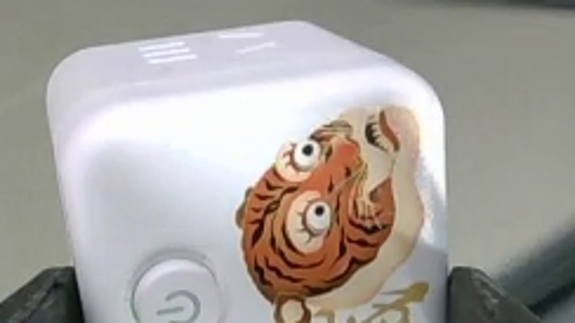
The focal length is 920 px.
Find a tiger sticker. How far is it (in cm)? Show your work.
Location: (331, 218)
Opposite edges: (246, 262), (415, 178)
Size in the image = √((415 - 246)² + (262 - 178)²) = 189 px
Physical size ≈ 2.7 cm
Depth = focal length · physical size / size in the image = 920 · 2.7 / 189 = 13.1 cm
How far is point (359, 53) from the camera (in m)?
0.140
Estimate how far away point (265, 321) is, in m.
0.134
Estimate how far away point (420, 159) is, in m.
0.133
